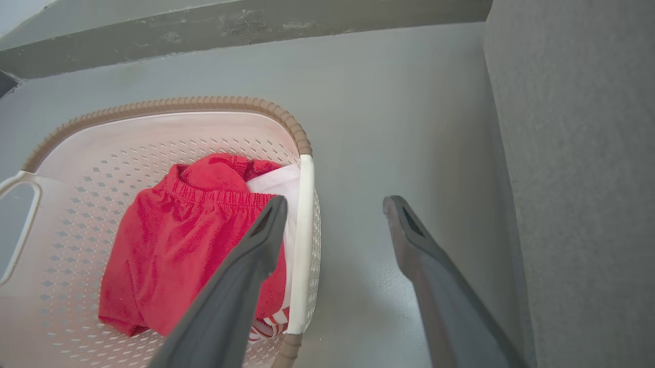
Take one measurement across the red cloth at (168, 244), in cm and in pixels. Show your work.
Physical span: about 21.3 cm
Edge pixels: (109, 323), (235, 155)
Span in the image = sqrt((235 - 109)^2 + (323 - 155)^2) = 210 px
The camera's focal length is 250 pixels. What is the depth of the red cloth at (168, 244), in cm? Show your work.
Distance = focal length * physical span / span in the image = 250 * 21.3 / 210 = 25.4 cm
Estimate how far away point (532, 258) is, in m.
0.14
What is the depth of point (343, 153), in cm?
33.1
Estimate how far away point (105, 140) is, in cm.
25.2
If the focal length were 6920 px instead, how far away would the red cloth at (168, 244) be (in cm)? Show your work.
Distance = focal length * physical span / span in the image = 6920 * 21.3 / 210 = 701.9 cm
